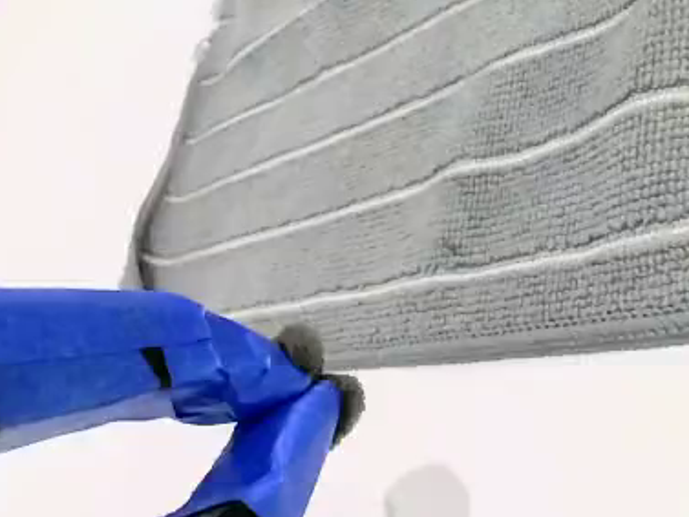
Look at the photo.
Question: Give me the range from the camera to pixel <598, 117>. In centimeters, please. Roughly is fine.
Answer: 15 cm

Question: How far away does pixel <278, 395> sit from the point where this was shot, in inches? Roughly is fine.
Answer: 5 in

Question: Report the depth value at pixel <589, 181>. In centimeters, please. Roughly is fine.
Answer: 15 cm

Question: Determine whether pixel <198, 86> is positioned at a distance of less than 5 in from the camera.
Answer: No

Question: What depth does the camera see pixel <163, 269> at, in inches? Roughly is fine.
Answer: 11 in

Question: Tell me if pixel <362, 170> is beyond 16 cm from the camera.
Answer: Yes

